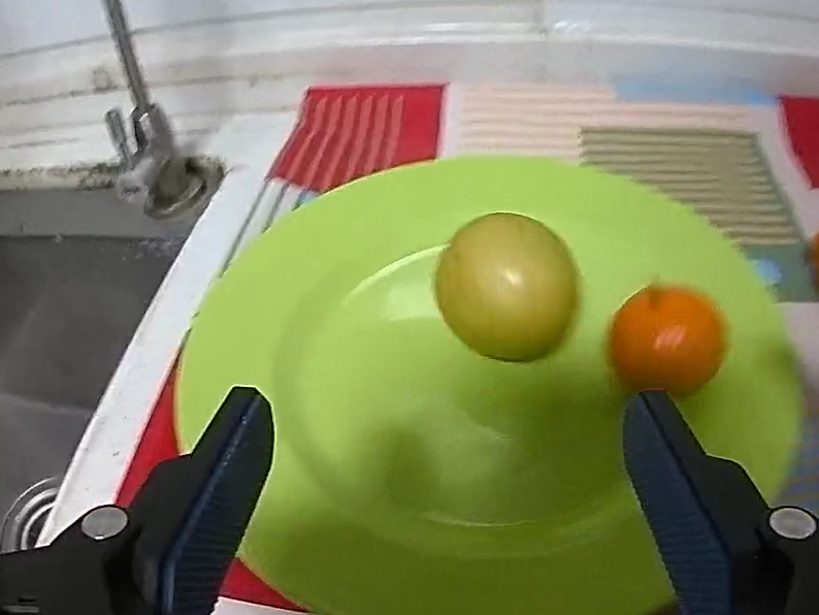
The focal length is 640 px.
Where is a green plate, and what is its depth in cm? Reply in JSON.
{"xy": [446, 499], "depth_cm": 18.6}
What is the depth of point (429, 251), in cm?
27.2
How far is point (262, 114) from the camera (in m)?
0.400
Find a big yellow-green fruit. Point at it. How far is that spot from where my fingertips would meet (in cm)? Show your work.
Where the fingertips would meet: at (446, 400), depth ≈ 13.1 cm
Big yellow-green fruit: at (509, 285), depth ≈ 19.5 cm
Forward = object depth - fingertip depth = 19.5 - 13.1 = 6.4 cm
Right of the fingertips ≈ 1.9 cm
Down from the fingertips ≈ -1.9 cm
Straight-line distance = √(forward² + right² + down²) = √(6.4² + 1.9² + (-1.9)²) = 6.9 cm
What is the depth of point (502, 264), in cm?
19.7
